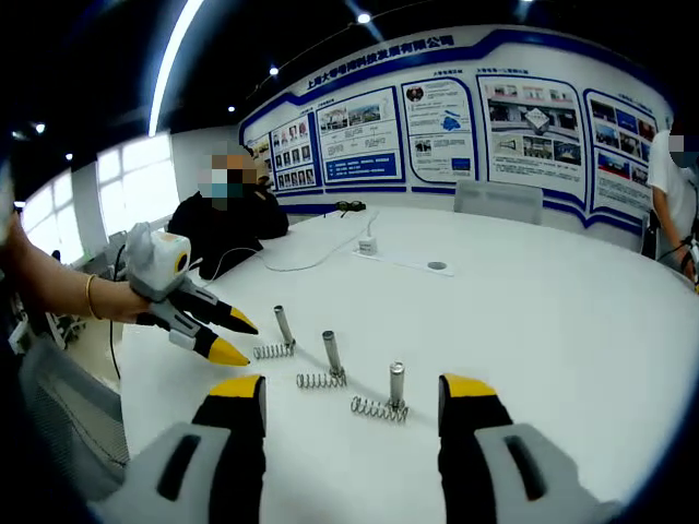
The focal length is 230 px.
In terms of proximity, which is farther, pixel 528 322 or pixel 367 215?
pixel 367 215

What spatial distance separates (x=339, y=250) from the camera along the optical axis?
1.973 ft

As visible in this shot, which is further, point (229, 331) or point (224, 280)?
point (224, 280)

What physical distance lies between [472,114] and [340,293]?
206.4cm

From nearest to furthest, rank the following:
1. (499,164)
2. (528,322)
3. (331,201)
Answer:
(528,322), (499,164), (331,201)

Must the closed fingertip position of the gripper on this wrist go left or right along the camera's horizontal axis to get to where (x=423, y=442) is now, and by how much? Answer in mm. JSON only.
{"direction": "right", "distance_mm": 55}

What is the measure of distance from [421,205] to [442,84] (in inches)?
51.20

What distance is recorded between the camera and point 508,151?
4.683ft

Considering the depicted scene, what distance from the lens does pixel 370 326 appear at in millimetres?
307

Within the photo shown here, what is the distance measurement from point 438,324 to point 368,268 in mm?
223

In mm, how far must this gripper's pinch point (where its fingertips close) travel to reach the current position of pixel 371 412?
92

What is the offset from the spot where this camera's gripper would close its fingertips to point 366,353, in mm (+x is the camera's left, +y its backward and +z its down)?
(-11, -135, 38)

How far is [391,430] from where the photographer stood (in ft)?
0.537

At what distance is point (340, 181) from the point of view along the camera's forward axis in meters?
2.787

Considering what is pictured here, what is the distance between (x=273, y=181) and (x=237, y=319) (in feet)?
13.120

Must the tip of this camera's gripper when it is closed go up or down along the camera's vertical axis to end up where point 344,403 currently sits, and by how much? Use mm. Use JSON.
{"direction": "down", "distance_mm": 69}

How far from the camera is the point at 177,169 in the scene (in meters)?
3.172

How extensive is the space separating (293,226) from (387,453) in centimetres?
91.6

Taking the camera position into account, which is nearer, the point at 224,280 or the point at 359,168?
the point at 224,280

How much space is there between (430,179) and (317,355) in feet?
7.163

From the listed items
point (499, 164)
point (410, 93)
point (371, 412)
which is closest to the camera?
point (371, 412)

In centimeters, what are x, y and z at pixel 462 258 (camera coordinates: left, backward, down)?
(-24.7, -48.1, -2.6)

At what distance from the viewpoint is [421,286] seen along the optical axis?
39.1 centimetres

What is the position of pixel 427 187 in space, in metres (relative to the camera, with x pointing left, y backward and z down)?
(-0.735, -2.100, -0.822)

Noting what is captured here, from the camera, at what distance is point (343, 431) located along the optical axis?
167mm

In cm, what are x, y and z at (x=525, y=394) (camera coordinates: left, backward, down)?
(-17.6, -15.9, 12.8)

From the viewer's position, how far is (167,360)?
24.4 centimetres
